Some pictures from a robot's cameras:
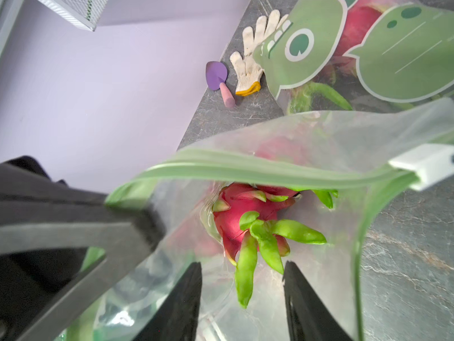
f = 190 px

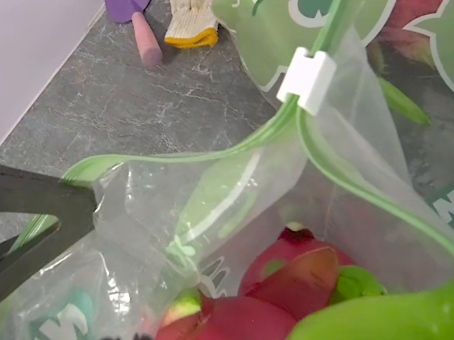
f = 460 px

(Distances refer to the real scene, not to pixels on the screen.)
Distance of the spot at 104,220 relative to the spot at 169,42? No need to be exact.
16 inches

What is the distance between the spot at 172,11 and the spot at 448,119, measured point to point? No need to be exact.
13 inches

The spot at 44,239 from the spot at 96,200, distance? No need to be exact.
1 inch

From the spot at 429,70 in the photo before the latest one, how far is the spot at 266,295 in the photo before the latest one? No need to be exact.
14 inches

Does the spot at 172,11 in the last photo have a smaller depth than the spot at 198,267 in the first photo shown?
No

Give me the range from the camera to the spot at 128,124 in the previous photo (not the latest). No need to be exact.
21 inches

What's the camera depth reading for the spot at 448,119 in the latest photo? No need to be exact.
17 inches

